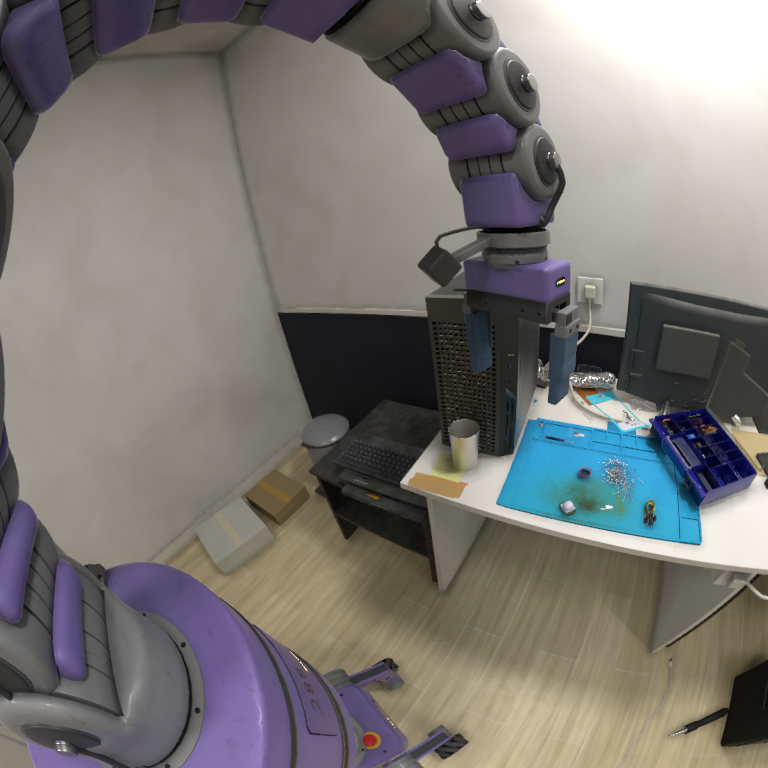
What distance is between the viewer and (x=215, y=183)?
4.276 ft

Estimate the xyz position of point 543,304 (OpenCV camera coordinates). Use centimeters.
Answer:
(13.4, -6.7, 25.0)

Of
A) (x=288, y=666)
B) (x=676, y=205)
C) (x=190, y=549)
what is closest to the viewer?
(x=288, y=666)

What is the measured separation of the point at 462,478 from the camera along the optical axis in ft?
2.23

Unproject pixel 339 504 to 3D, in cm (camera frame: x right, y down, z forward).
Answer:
(-18.9, 51.1, 133.1)

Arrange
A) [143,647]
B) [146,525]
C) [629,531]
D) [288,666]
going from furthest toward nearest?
[146,525], [629,531], [288,666], [143,647]

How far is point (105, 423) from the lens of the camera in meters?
1.09

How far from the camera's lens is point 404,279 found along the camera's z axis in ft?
4.07

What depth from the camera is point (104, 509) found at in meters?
1.08

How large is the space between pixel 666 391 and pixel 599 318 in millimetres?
330

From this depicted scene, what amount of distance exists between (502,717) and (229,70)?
3023mm

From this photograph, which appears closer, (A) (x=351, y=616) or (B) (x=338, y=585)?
(A) (x=351, y=616)

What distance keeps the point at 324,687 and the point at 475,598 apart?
99.3 cm

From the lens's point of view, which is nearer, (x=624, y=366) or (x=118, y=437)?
(x=624, y=366)

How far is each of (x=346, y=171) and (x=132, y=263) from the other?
3.274 feet

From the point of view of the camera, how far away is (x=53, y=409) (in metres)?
0.87

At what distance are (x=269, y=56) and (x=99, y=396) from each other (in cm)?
172.0

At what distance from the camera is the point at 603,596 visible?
89.1 cm

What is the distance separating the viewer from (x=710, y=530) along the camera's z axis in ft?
1.21

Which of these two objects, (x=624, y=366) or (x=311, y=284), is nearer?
(x=624, y=366)

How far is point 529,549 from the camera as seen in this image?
118.4 cm

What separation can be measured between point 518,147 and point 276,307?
1779 millimetres

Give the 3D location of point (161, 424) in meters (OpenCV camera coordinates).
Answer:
(-1.064, 0.194, 1.327)
